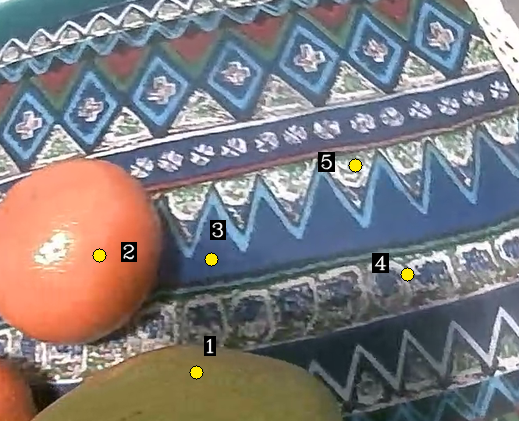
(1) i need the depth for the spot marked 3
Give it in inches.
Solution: Close to 7.5in.
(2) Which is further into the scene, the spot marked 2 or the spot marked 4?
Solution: That would be the spot marked 4.
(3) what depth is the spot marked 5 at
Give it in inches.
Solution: I'd say 8.0in.
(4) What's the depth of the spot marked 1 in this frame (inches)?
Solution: About 3.4in from the camera.
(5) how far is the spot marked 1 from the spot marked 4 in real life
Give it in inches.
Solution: 4.4in
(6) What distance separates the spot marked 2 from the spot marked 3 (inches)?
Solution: Best guess: 2.3in.
